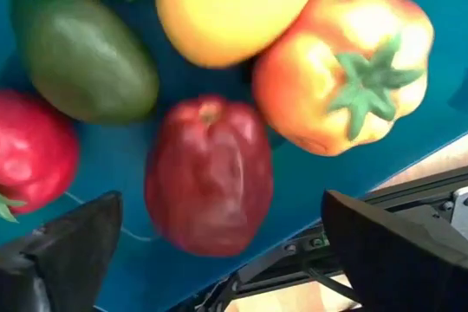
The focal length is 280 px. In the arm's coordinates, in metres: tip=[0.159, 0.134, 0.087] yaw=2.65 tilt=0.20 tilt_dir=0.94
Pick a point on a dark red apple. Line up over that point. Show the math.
Dark red apple: pixel (210, 177)
Where the gripper would land: (220, 164)
Error right in the picture ≈ -0.005 m
Error up in the picture ≈ -0.006 m
Picture right, in the arm's axes = (cos(yaw), sin(yaw)) = (cos(2.65), sin(2.65)) = (-0.882, 0.472)
Picture up, in the arm's axes = (-sin(yaw), cos(yaw)) = (-0.472, -0.882)
Move = error right * picture right + error up * picture up = -0.005 * (-0.882, 0.472) + (-0.006) * (-0.472, -0.882) = (0.007, 0.003) m
Target = tip + move = (0.159, 0.134) + (0.007, 0.003) = (0.166, 0.137) m
Distance to move = sqrt(0.007^2 + 0.003^2) = 0.008 m
Lined up already (within 0.02 m)? 0.008 < 0.02, so yes
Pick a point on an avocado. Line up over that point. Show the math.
Avocado: pixel (86, 56)
Where the gripper would land: (220, 164)
Error right in the picture ≈ -0.059 m
Error up in the picture ≈ 0.047 m
Picture right, in the arm's axes = (cos(yaw), sin(yaw)) = (cos(2.65), sin(2.65)) = (-0.882, 0.472)
Picture up, in the arm's axes = (-sin(yaw), cos(yaw)) = (-0.472, -0.882)
Move = error right * picture right + error up * picture up = -0.059 * (-0.882, 0.472) + 0.047 * (-0.472, -0.882) = (0.030, -0.069) m
Target = tip + move = (0.159, 0.134) + (0.030, -0.069) = (0.189, 0.065) m
Distance to move = sqrt(0.030^2 + (-0.069)^2) = 0.075 m
Lined up already (within 0.02 m)? 0.075 >= 0.02, so no
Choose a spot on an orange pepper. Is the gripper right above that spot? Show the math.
Orange pepper: pixel (347, 74)
Where the gripper would land: (220, 164)
Error right in the picture ≈ 0.052 m
Error up in the picture ≈ 0.041 m
Picture right, in the arm's axes = (cos(yaw), sin(yaw)) = (cos(2.65), sin(2.65)) = (-0.882, 0.472)
Picture up, in the arm's axes = (-sin(yaw), cos(yaw)) = (-0.472, -0.882)
Move = error right * picture right + error up * picture up = 0.052 * (-0.882, 0.472) + 0.041 * (-0.472, -0.882) = (-0.065, -0.012) m
Target = tip + move = (0.159, 0.134) + (-0.065, -0.012) = (0.094, 0.122) m
Distance to move = sqrt((-0.065)^2 + (-0.012)^2) = 0.066 m
Lined up (within 0.02 m)? 0.066 >= 0.02, so no
